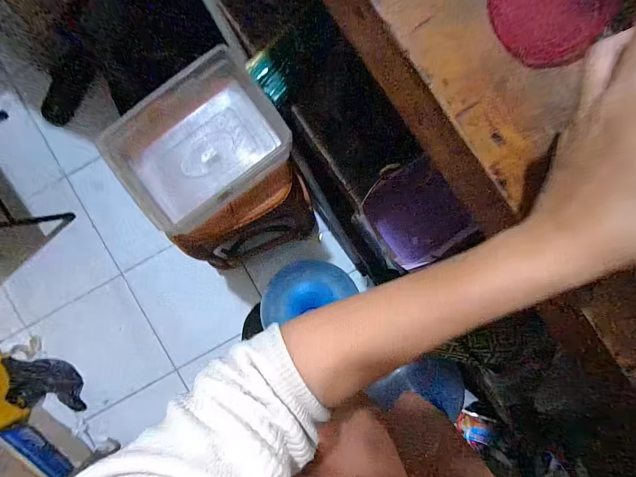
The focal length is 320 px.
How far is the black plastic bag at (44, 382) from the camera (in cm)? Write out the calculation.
Edge pixels: (8, 382), (83, 385)
True size ≈ 27.2 cm
Size in the image = √((83 - 8)² + (385 - 382)²) = 75 px
Depth = focal length · true size / size in the image = 320 · 27.2 / 75 = 116.1 cm
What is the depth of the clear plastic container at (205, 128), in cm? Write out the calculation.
Edge pixels: (129, 194), (265, 93)
True size ≈ 30.6 cm
Size in the image = √((265 - 129)² + (194 - 93)²) = 169 px
Depth = focal length · true size / size in the image = 320 · 30.6 / 169 = 57.9 cm
